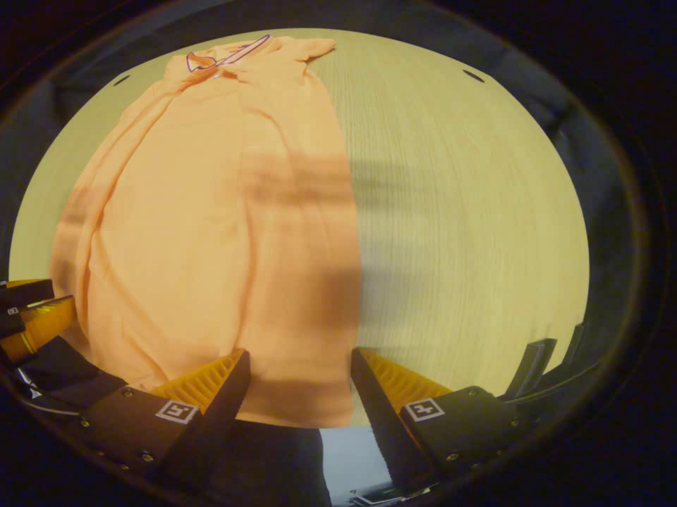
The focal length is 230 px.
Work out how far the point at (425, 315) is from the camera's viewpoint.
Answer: 13.5 centimetres
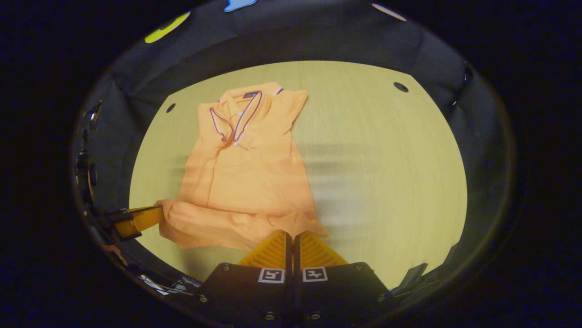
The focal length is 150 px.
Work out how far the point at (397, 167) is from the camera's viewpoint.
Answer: 21.9 centimetres
